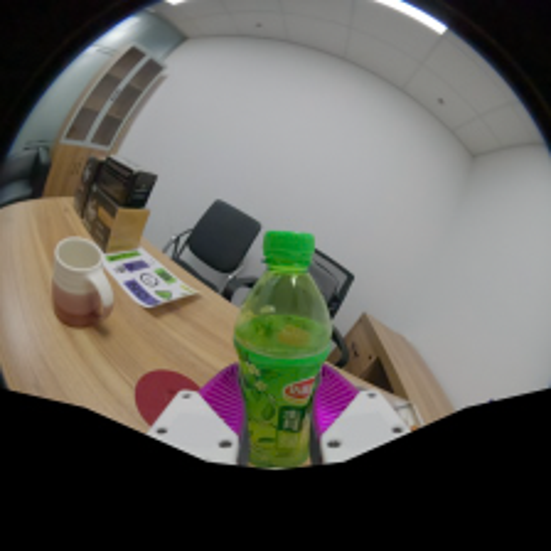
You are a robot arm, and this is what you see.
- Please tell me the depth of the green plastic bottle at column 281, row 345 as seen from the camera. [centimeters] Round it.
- 9 centimetres.
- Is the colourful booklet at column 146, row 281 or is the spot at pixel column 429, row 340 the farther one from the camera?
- The spot at pixel column 429, row 340.
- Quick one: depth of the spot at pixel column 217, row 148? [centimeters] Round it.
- 146 centimetres.
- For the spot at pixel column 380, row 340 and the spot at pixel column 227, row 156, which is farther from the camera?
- The spot at pixel column 227, row 156.
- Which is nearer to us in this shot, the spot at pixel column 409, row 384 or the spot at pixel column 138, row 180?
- The spot at pixel column 138, row 180.
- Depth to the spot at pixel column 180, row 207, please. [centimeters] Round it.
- 159 centimetres.
